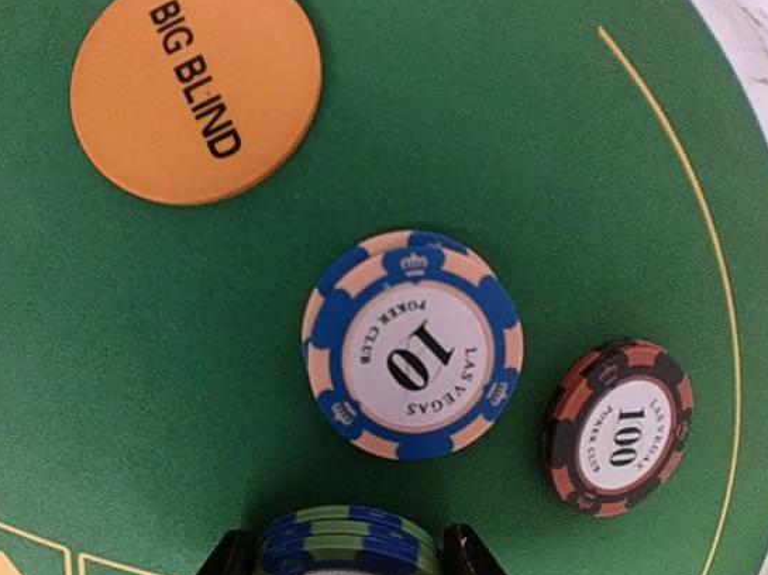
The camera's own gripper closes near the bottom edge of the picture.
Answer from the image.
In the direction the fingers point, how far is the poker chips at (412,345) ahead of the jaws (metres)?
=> Around 0.013 m forward.
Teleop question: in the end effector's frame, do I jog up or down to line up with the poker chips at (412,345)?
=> Move up.
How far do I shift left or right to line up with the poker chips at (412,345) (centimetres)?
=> Probably 1.1 cm to the right.
